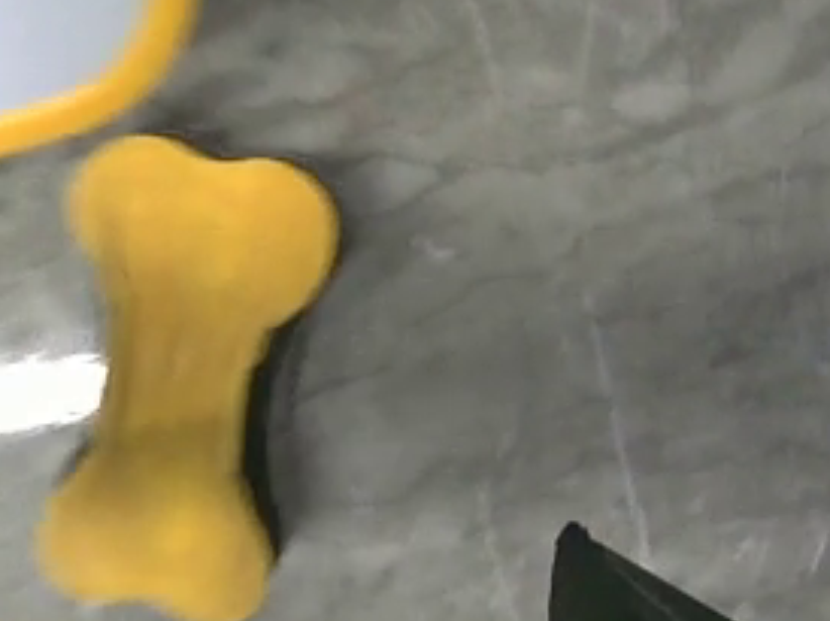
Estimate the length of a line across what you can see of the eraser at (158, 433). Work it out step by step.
Real size ~ 7.0 cm
Edge pixels: (125, 600), (215, 158)
Size in the image = sqrt((215 - 125)**2 + (600 - 158)**2) = 451 px
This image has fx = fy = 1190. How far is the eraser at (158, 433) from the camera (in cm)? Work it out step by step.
Distance = focal length * real size / size in the image = 1190 * 7.0 / 451 = 18.5 cm
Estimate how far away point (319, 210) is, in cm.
16.2
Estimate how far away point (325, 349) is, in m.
0.19
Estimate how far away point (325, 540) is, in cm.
19.9
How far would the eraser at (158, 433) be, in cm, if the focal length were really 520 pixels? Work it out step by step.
Distance = focal length * real size / size in the image = 520 * 7.0 / 451 = 8.1 cm
